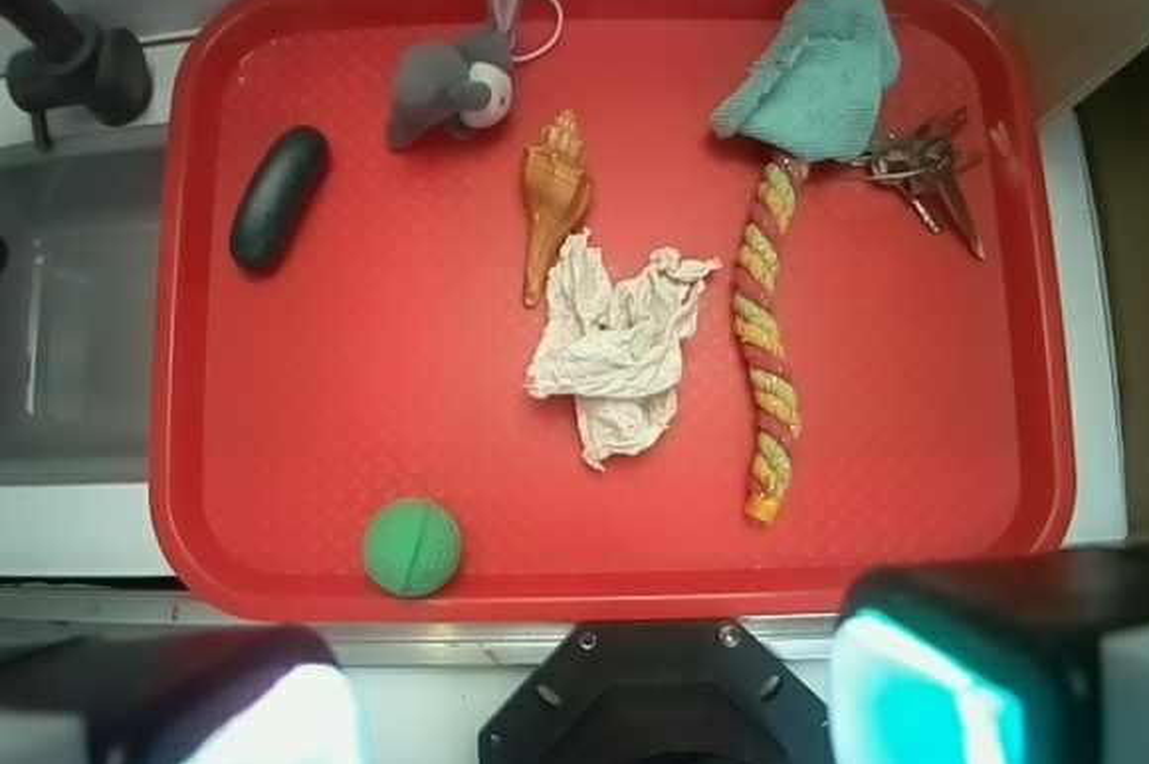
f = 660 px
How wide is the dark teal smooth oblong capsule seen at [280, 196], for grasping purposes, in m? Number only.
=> 0.029
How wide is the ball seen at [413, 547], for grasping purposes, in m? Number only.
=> 0.042
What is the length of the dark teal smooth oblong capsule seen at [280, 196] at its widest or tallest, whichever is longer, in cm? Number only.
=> 7.8
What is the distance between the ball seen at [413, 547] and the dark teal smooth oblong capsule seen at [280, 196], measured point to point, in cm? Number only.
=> 18.2
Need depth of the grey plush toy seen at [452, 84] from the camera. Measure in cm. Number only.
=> 29.8
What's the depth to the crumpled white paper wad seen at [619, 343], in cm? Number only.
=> 29.6
